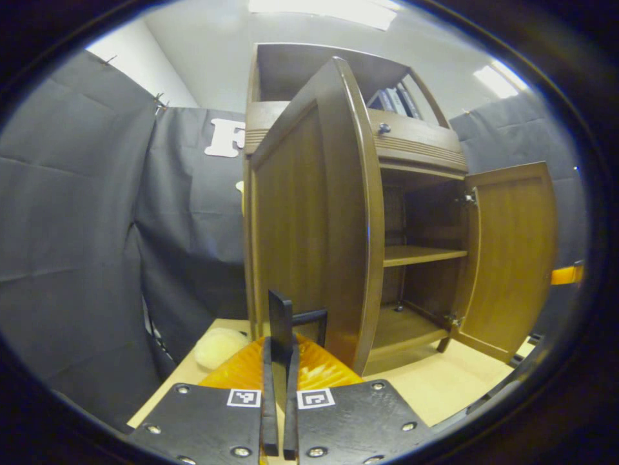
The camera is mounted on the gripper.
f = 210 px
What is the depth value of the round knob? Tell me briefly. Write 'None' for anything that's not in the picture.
Relative to the camera, the round knob sits at a depth of 31.9 centimetres.
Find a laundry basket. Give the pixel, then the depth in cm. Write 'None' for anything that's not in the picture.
None
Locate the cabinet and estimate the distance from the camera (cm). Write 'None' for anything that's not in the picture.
x=402, y=154, 32.9 centimetres
